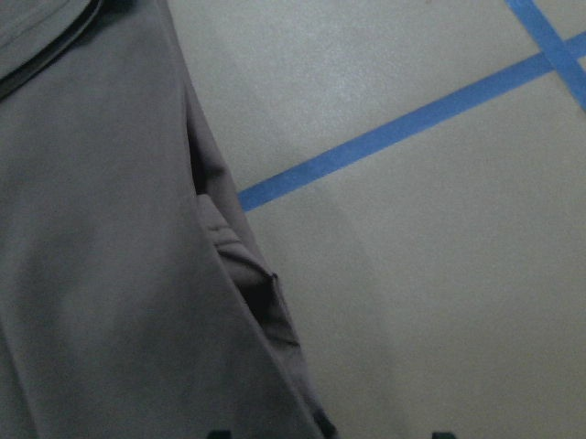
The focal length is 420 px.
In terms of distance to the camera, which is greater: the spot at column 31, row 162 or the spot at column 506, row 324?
The spot at column 31, row 162, by depth.
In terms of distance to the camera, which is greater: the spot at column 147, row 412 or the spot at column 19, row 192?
The spot at column 19, row 192, by depth.
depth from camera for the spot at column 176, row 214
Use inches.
The depth is 7.2 inches.
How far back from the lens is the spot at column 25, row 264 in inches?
Maybe 7.5 inches.
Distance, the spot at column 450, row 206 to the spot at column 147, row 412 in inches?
The distance is about 5.8 inches.
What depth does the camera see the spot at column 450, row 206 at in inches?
Roughly 6.9 inches.
